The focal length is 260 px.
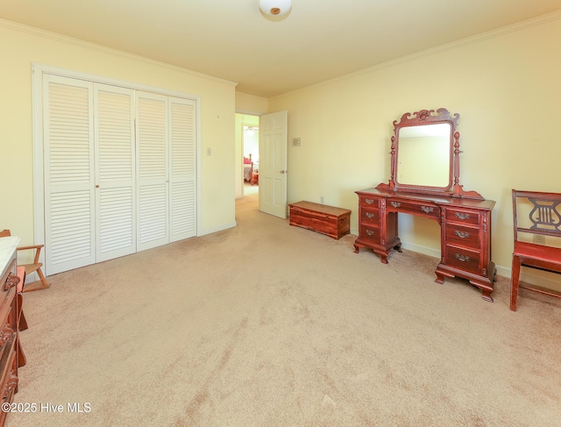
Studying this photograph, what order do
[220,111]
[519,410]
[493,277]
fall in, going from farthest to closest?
[220,111] → [493,277] → [519,410]

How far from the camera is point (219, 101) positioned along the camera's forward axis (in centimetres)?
420

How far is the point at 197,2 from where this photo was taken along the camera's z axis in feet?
7.19

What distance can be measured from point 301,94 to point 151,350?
4573 mm

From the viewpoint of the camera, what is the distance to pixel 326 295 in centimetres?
244

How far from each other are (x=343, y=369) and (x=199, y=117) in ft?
12.2

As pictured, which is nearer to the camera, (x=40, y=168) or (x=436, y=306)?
(x=436, y=306)

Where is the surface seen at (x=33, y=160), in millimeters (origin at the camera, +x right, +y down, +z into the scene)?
(-2503, -542, 2650)

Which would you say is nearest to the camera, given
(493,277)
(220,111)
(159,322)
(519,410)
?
(519,410)

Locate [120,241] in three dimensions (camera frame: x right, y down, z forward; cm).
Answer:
(-206, 36, 337)

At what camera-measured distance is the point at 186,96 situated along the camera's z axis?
379cm

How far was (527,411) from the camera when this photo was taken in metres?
1.32

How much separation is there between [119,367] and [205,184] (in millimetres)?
2973

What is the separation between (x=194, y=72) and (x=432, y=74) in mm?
3188

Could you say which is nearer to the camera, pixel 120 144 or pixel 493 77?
pixel 493 77

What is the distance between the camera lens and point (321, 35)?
2734mm

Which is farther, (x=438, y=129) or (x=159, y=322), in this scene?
(x=438, y=129)

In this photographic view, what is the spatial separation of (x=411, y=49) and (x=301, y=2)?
5.54 feet

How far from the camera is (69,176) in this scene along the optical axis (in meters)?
2.89

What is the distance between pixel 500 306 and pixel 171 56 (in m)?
4.42

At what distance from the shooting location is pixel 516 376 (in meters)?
1.53

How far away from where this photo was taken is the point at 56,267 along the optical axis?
9.39 feet

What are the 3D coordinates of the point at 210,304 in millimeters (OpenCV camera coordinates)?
(-612, 801, 2295)
